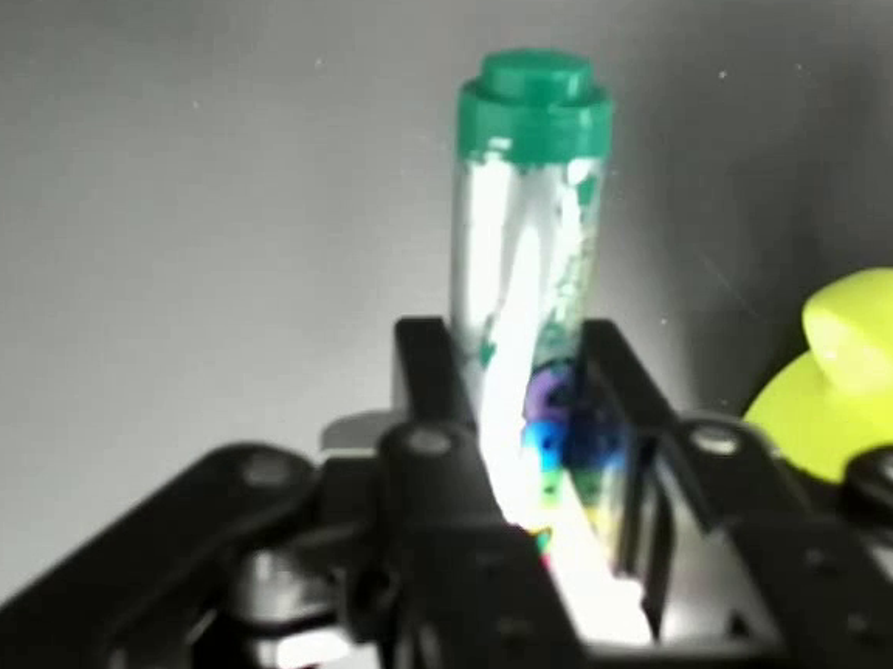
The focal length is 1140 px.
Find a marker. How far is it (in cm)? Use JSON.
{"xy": [532, 127], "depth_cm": 14.0}
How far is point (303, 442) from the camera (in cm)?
28.5
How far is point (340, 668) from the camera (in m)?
0.32
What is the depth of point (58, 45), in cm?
24.5
